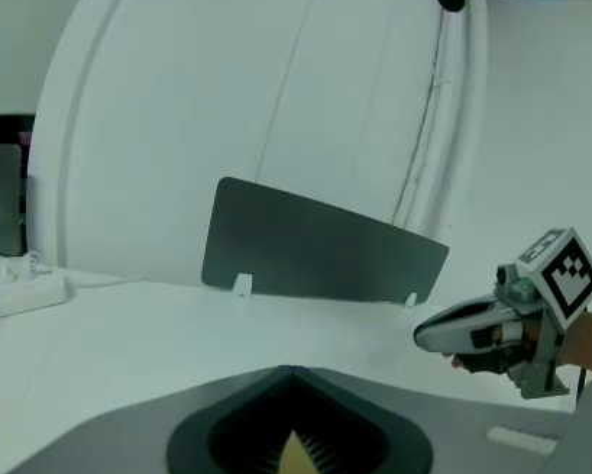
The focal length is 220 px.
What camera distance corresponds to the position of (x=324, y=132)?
0.581 meters

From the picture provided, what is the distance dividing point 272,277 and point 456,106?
1.015m

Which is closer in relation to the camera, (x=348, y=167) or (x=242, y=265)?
(x=242, y=265)

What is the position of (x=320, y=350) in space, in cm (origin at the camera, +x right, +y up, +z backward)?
(4.7, -21.2, -37.8)

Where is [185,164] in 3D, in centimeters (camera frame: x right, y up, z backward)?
(-25.4, 17.3, -47.1)

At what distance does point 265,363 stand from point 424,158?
75.9cm

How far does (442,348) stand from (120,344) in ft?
1.341

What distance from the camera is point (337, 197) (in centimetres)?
64.8

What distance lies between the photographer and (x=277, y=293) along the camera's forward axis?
0.523 metres

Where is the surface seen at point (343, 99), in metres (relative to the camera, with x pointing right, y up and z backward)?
(0.136, 0.395, -0.575)

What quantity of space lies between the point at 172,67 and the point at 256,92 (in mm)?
207

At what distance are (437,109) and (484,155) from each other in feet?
1.025

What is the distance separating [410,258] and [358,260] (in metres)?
0.211

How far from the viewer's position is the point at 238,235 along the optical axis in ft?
1.461

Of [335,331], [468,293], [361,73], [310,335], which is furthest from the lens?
[468,293]

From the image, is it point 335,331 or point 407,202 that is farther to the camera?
point 407,202

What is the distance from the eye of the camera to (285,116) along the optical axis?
1.745ft

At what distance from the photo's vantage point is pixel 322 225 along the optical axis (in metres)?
0.507

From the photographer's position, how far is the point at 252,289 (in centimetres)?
49.5

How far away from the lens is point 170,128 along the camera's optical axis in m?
0.437

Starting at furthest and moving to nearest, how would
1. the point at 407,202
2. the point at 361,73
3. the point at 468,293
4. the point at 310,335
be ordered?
1. the point at 468,293
2. the point at 407,202
3. the point at 361,73
4. the point at 310,335

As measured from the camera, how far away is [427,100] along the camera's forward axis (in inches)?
27.02

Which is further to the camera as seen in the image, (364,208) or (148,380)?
(364,208)
